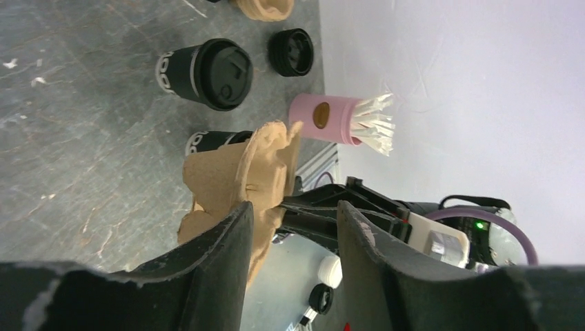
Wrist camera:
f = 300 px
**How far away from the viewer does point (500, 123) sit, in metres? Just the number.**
0.649

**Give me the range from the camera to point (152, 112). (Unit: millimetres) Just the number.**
421

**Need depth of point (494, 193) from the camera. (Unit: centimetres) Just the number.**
72.6

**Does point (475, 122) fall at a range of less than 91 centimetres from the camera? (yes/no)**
Yes.

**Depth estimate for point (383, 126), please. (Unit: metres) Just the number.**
0.667

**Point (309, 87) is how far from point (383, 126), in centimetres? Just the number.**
20.8

